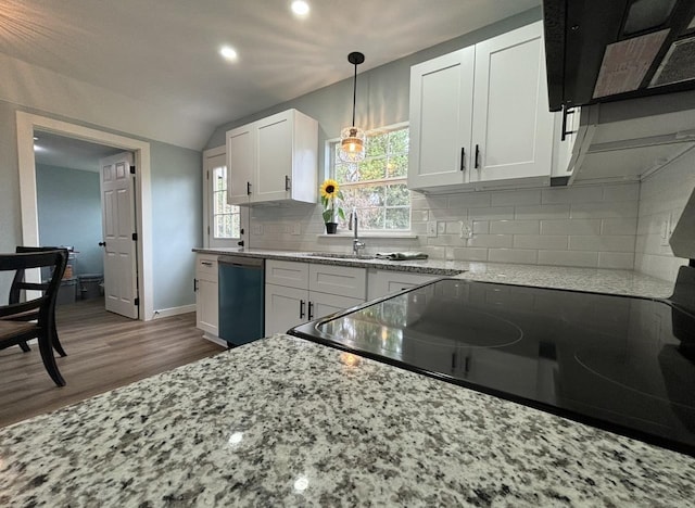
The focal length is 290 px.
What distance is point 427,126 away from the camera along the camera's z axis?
193cm

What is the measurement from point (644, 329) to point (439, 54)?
2379 millimetres

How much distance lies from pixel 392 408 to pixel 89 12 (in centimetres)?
319

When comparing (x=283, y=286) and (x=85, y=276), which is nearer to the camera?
(x=283, y=286)

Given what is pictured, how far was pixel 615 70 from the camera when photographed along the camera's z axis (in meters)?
0.68

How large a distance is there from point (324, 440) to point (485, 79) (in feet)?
6.72

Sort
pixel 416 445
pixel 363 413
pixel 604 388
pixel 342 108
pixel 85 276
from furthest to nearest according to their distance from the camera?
1. pixel 85 276
2. pixel 342 108
3. pixel 604 388
4. pixel 363 413
5. pixel 416 445

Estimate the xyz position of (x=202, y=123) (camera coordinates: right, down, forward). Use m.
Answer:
(-1.98, -1.79, 3.95)

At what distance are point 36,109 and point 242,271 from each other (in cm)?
275

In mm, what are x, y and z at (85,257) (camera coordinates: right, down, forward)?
(-5305, 77, 5855)

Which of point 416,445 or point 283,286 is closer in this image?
point 416,445

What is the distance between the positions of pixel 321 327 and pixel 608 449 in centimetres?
44

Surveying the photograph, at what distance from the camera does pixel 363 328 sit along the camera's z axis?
586 millimetres

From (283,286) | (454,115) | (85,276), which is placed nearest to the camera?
(454,115)

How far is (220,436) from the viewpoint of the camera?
0.27m

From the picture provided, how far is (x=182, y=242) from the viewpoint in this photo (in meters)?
4.20

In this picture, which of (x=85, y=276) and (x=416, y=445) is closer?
(x=416, y=445)

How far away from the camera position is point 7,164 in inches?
108

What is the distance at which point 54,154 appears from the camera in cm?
475

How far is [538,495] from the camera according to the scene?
21cm

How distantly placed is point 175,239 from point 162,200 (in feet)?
1.82

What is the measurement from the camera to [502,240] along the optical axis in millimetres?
1999

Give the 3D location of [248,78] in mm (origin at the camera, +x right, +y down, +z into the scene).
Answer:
(-972, -1716, 2832)
